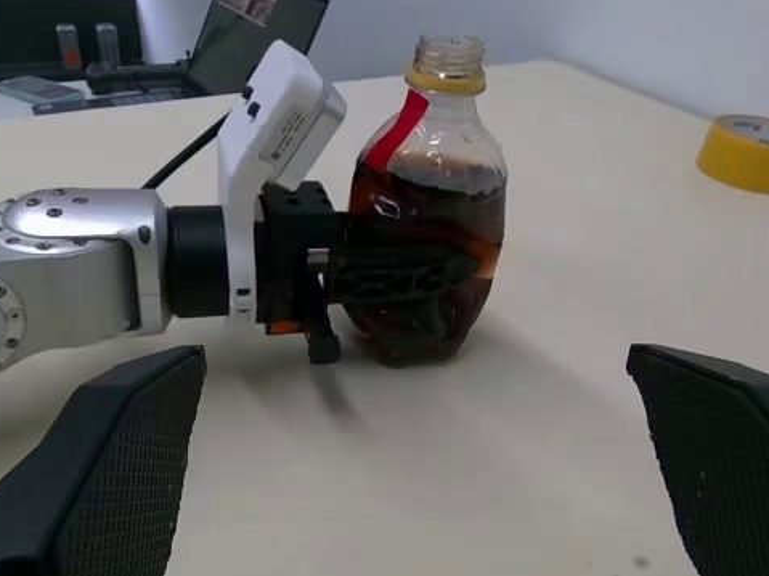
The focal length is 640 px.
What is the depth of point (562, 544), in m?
0.233
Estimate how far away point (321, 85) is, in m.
0.220
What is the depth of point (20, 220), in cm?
22.8
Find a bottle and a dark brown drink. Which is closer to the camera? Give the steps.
Bottle: pixel (431, 175), depth ≈ 25.8 cm
Dark brown drink: pixel (427, 329), depth ≈ 29.2 cm
Depths: 25.8 < 29.2
Answer: bottle
